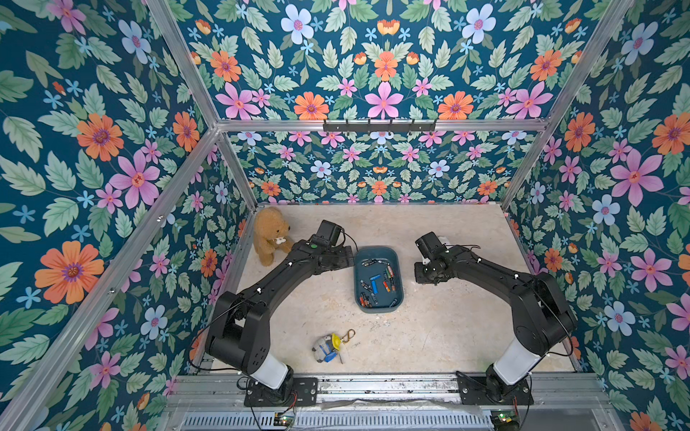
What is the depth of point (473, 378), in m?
0.767
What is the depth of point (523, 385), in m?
0.756
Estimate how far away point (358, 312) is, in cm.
90.6
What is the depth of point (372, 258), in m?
1.040
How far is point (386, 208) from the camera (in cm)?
122.5
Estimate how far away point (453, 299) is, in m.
0.936
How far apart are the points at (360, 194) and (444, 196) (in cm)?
39.7
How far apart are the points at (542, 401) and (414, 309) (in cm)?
42.1
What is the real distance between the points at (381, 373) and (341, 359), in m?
0.129
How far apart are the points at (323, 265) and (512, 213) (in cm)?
98.0
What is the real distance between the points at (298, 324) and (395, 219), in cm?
59.4
